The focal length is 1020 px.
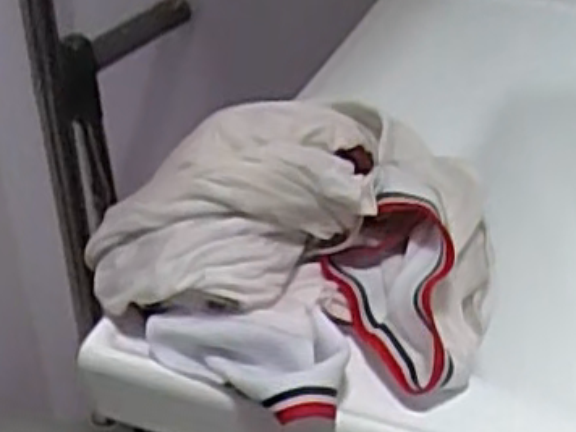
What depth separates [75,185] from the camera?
852mm

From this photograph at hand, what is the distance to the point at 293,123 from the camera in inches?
16.72

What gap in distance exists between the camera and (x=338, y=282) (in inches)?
17.15

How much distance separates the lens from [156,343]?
0.421 m

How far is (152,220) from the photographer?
416 millimetres

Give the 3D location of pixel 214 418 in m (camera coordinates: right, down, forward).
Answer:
(-0.030, 0.083, 0.417)

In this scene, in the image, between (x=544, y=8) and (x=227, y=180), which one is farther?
(x=544, y=8)

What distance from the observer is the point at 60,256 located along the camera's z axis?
36.57 inches

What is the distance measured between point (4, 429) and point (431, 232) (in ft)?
2.429

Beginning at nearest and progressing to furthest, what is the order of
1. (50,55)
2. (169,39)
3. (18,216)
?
(50,55) < (169,39) < (18,216)

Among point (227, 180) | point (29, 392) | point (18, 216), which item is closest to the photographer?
point (227, 180)

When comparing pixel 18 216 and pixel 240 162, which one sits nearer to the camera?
pixel 240 162

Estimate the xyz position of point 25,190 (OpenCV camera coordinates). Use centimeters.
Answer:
(-22.7, -2.2, 89.5)

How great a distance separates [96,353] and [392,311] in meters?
0.126

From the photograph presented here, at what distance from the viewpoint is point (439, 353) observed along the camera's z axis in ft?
1.284

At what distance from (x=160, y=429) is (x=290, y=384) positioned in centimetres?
8.8

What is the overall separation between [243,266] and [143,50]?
1.693 ft

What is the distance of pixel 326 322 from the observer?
0.414 metres

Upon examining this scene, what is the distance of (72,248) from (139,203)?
1.646 feet

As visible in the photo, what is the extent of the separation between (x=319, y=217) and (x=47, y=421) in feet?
2.310

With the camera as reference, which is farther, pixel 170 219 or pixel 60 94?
pixel 60 94

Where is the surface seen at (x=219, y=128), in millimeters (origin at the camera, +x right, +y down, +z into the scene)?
(-28, -36, 424)

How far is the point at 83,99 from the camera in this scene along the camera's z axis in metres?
0.817
